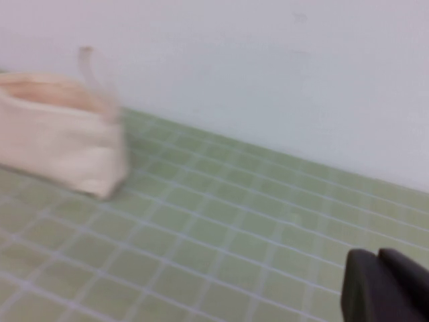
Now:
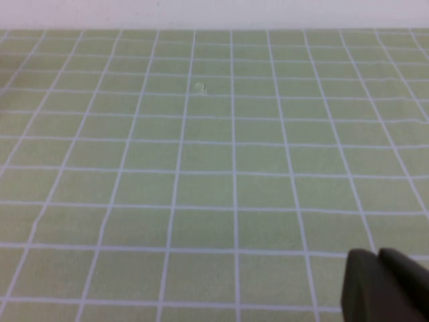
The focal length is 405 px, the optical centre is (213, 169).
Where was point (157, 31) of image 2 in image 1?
[271, 152]
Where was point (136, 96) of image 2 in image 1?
[241, 210]
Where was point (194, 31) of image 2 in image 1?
[303, 161]
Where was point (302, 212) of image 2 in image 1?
out of view
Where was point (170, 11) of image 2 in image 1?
[287, 140]
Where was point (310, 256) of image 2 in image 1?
out of view
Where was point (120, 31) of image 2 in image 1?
[241, 144]
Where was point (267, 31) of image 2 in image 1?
[368, 180]
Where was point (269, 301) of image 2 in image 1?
out of view
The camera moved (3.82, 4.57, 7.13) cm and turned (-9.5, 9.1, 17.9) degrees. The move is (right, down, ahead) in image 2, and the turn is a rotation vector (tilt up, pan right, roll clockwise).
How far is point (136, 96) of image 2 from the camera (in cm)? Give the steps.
In image 1: (241, 210)
Lens distortion: small
Corrected for the turn = (241, 210) rotated by (9.5, -9.1, -17.9) degrees = (178, 143)
Parallax in y = 143 - 96 = 47 px
Pixels from centre = 143 - 169 = -26 px
Depth = (focal length * move down - pixels from centre * move ahead) / parallax = (405 * 4.57 - (-26) * 7.13) / 47 = (1850.85 - (-185.38)) / 47 = 2036.23 / 47 = 43.3 cm
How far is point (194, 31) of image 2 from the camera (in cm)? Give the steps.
In image 1: (303, 161)
Lens distortion: small
Corrected for the turn = (303, 161) rotated by (9.5, -9.1, -17.9) degrees = (222, 77)
Parallax in y = 77 - 31 = 46 px
Pixels from centre = 77 - 169 = -92 px
Depth = (focal length * move down - pixels from centre * move ahead) / parallax = (405 * 4.57 - (-92) * 7.13) / 46 = (1850.85 - (-655.96)) / 46 = 2506.81 / 46 = 54.5 cm
